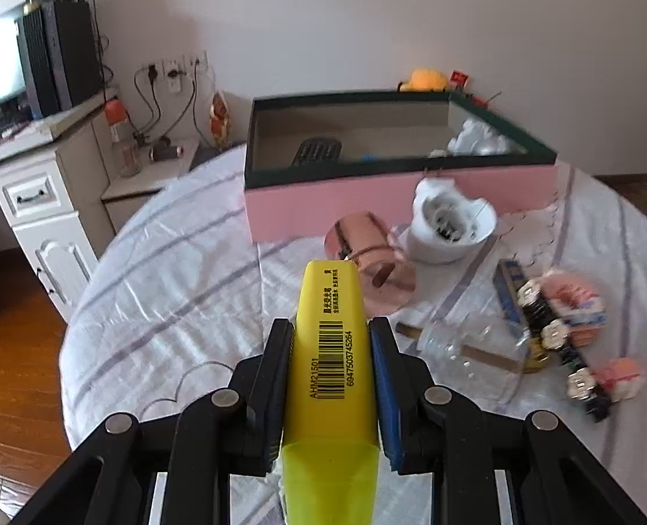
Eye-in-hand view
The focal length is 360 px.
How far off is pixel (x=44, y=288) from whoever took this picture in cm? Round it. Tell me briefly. The camera is 95 cm from pixel (x=44, y=288).
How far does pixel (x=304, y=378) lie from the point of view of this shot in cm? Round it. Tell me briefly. 9 cm or so.
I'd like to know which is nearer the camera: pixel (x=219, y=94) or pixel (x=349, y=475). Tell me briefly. pixel (x=349, y=475)
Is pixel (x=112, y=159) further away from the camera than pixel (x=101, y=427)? yep
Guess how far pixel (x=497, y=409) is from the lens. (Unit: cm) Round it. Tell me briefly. It's roughly 15 cm from the lens.
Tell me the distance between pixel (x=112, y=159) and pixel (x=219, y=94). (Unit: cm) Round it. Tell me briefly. Roughly 45 cm in a straight line.
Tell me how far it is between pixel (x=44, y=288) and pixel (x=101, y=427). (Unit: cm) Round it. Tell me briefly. About 127 cm, straight-line.
